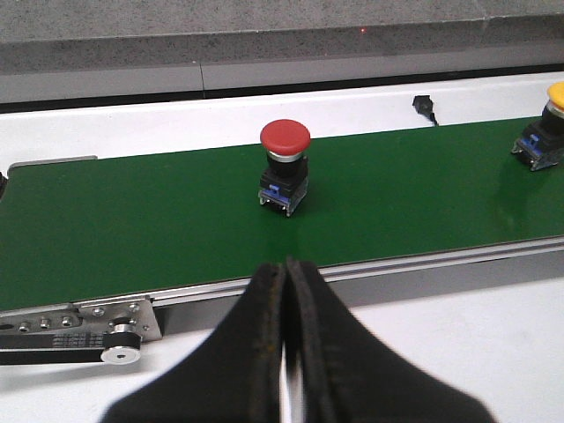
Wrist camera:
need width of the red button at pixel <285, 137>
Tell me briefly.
0.035 m, roughly.

